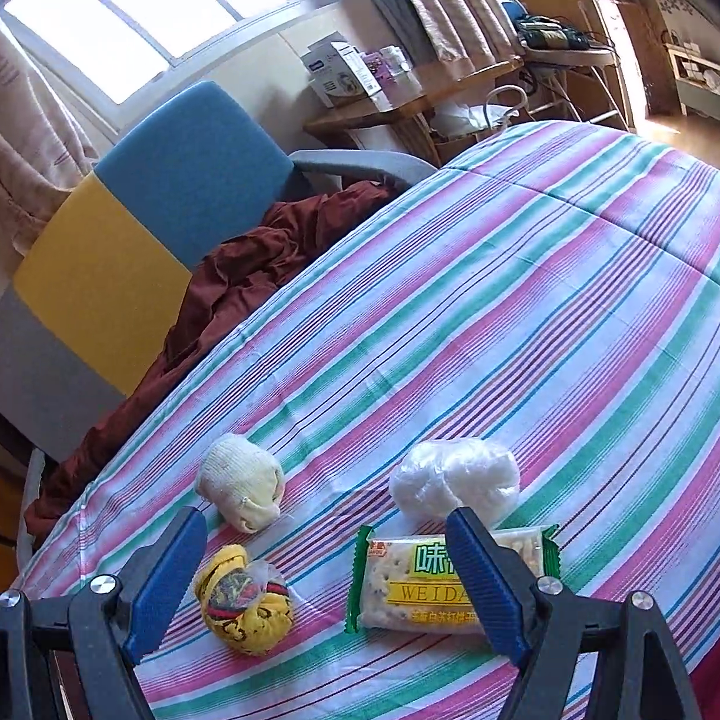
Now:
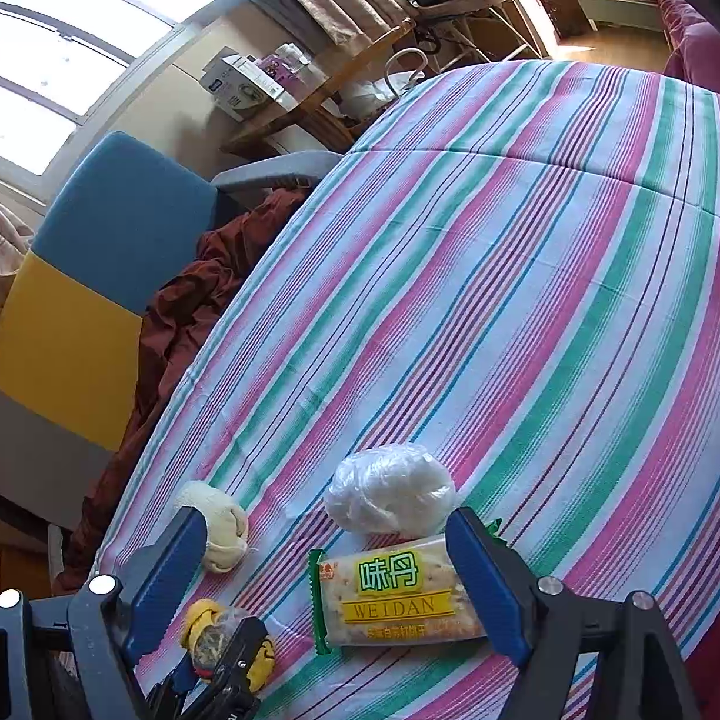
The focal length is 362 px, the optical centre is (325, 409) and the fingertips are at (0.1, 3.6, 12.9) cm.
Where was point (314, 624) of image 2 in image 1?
[347, 601]
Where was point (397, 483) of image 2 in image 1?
[477, 473]
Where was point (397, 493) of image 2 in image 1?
[473, 483]
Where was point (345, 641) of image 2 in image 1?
[380, 622]
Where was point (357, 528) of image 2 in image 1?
[419, 511]
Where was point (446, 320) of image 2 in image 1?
[527, 343]
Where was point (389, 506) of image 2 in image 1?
[460, 495]
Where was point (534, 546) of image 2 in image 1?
[576, 556]
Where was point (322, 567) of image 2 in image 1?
[373, 543]
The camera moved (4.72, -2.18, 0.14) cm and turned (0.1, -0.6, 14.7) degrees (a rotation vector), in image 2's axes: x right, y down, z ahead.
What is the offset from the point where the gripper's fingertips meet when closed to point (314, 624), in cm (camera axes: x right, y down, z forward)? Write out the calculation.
Match in image 1: (347, 601)
Lens distortion: too large to triangulate
Estimated depth ≈ 17.7 cm
Right of the camera ≈ -0.6 cm
Down from the camera ≈ 12.0 cm
From the fingertips = (right, down, depth) - fingertips = (-0.6, 12.0, 17.7) - (0.1, 3.6, 12.9) = (-0.7, 8.4, 4.8) cm
Between the fingers? no
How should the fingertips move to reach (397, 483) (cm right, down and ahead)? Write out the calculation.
Match in image 1: (477, 473)
Lens distortion: too large to triangulate
Estimated depth ≈ 15.7 cm
Right of the camera = (x - centre x) * depth / focal length = (397 - 325) * 15.7 / 362 = 3.1 cm
Down from the camera = (y - centre y) * depth / focal length = (483 - 409) * 15.7 / 362 = 3.2 cm
From the fingertips = (right, down, depth) - fingertips = (3.1, 3.2, 15.7) - (0.1, 3.6, 12.9) = (3.0, -0.4, 2.8) cm
Between the fingers? no
